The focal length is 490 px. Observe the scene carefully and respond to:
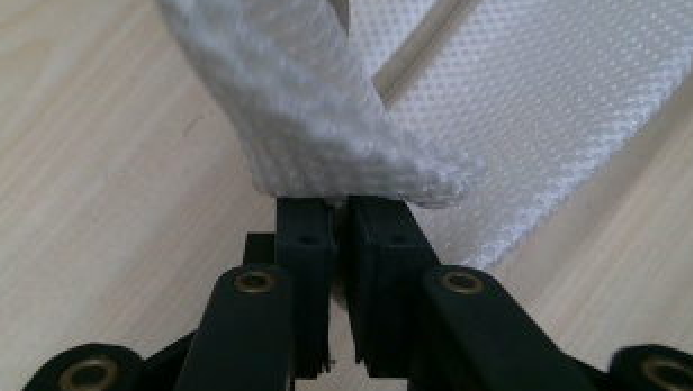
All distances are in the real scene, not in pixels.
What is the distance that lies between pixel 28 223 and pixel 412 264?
12.4 cm

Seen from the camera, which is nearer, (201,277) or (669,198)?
(201,277)

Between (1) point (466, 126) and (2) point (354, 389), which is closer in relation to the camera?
(2) point (354, 389)

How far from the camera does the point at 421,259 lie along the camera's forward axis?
8.1 centimetres

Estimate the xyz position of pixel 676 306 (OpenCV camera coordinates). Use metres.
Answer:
(0.102, 0.035, 0.160)

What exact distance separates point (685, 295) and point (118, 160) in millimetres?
184

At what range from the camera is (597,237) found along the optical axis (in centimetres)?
16.4

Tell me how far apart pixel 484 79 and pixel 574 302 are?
0.077m

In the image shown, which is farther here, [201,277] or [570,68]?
[570,68]

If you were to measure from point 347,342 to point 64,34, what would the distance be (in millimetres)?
140

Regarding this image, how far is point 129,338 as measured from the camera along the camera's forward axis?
0.447ft

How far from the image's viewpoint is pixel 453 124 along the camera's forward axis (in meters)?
0.163

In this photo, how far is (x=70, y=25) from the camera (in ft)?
0.529

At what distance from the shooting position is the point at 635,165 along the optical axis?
0.173 metres

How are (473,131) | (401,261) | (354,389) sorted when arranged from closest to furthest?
(401,261) → (354,389) → (473,131)

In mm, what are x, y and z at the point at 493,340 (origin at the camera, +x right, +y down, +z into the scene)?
(18, 18, 63)

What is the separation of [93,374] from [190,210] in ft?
0.313

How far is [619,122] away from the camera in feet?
0.520

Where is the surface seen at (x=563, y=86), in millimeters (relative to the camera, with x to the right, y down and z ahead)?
(71, -36, 170)

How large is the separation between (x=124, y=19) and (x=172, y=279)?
0.305ft

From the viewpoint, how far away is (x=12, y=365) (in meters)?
0.130

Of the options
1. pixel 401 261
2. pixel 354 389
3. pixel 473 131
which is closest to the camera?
pixel 401 261

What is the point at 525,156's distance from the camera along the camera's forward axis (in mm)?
156
